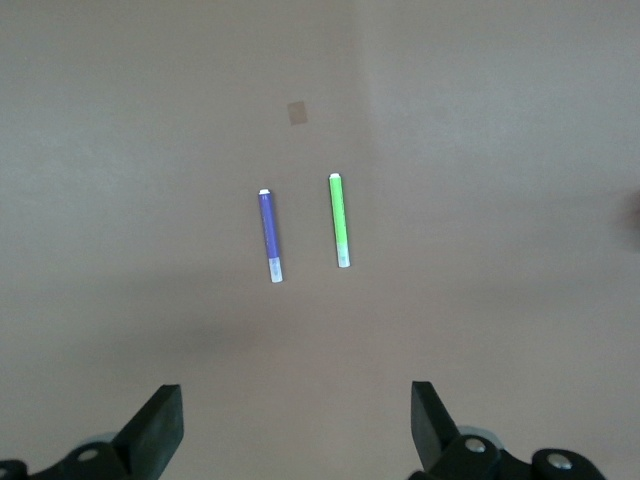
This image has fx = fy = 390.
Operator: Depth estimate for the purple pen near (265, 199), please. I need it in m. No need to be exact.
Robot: 0.55
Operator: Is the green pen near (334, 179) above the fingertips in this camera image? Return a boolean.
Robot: true
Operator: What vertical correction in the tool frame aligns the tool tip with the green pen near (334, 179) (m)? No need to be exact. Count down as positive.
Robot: -0.12
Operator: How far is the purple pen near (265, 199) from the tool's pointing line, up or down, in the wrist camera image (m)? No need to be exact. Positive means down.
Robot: -0.09
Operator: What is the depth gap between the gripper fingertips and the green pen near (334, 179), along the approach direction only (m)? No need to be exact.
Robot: 0.39
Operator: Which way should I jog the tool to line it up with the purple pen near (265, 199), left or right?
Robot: left
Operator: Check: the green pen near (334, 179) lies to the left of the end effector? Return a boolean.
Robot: false
